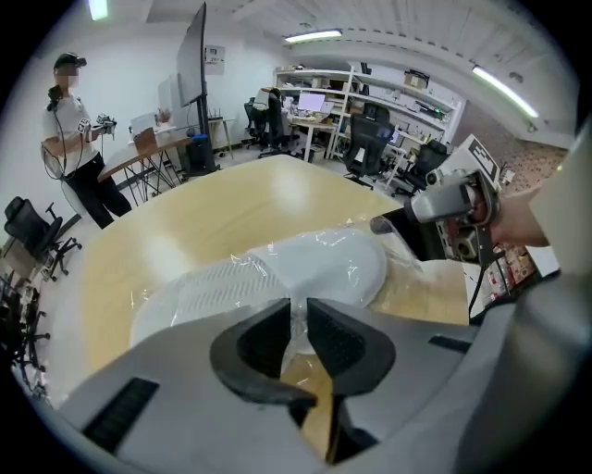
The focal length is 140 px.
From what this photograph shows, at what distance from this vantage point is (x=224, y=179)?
0.30 metres

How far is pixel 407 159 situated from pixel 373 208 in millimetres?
2644

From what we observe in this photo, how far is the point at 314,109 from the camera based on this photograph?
2.13 meters

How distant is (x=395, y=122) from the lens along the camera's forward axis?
2.63 metres

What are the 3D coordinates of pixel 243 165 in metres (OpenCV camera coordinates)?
(-0.153, -0.191, 0.362)

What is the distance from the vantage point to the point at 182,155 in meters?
1.52

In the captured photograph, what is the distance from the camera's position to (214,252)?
0.535ft

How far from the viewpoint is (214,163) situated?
4.591ft

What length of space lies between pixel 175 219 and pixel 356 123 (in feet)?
5.96

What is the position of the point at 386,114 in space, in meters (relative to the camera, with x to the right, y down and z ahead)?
(0.897, -1.192, 1.013)

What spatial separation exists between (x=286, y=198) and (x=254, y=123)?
306.2 cm

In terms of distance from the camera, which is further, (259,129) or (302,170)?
(259,129)

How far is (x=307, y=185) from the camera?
0.31 m

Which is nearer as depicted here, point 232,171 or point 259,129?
point 232,171

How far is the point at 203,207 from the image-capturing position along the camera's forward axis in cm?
21.9

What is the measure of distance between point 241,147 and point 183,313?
3.55 metres
